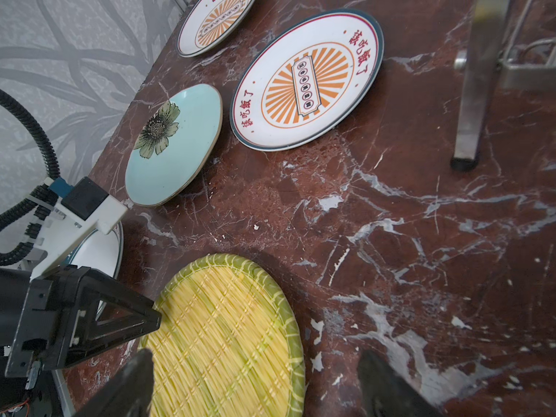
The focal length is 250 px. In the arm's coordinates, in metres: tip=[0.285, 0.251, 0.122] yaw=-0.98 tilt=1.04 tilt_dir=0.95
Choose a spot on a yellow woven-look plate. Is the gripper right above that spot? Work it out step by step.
Yellow woven-look plate: pixel (226, 349)
Where the gripper would land: (335, 359)
Error right in the picture ≈ -0.095 m
Error up in the picture ≈ 0.006 m
Picture right, in the arm's axes = (cos(yaw), sin(yaw)) = (cos(-0.98), sin(-0.98)) = (0.557, -0.830)
Picture up, in the arm's axes = (-sin(yaw), cos(yaw)) = (0.830, 0.557)
Move = error right · picture right + error up · picture up = -0.095 · (0.557, -0.830) + 0.006 · (0.830, 0.557) = (-0.048, 0.082) m
New position = tip + move = (0.285, 0.251) + (-0.048, 0.082) = (0.237, 0.333) m
Distance to move = √((-0.048)² + 0.082²) = 0.095 m
Lined up (within 0.02 m)? 0.095 ≥ 0.02, so no
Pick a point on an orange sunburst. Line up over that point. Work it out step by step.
Orange sunburst: pixel (333, 63)
Where the gripper would land: (335, 359)
Error right in the picture ≈ 0.040 m
Error up in the picture ≈ 0.274 m
Picture right, in the arm's axes = (cos(yaw), sin(yaw)) = (cos(-0.98), sin(-0.98)) = (0.557, -0.830)
Picture up, in the arm's axes = (-sin(yaw), cos(yaw)) = (0.830, 0.557)
Move = error right · picture right + error up · picture up = 0.040 · (0.557, -0.830) + 0.274 · (0.830, 0.557) = (0.250, 0.119) m
New position = tip + move = (0.285, 0.251) + (0.250, 0.119) = (0.535, 0.370) m
Distance to move = √(0.250² + 0.119²) = 0.277 m
Lined up before the move (within 0.02 m)? 0.277 ≥ 0.02, so no
